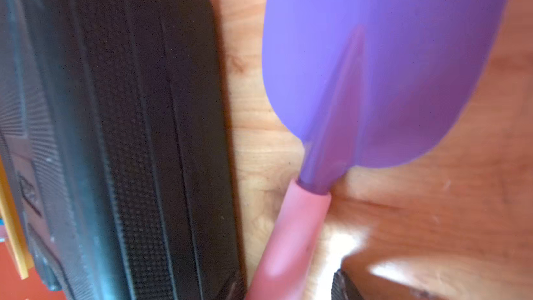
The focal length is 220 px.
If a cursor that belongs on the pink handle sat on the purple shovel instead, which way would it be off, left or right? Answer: right
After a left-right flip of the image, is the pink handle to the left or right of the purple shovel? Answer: right
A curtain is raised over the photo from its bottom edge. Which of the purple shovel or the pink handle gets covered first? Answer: the pink handle
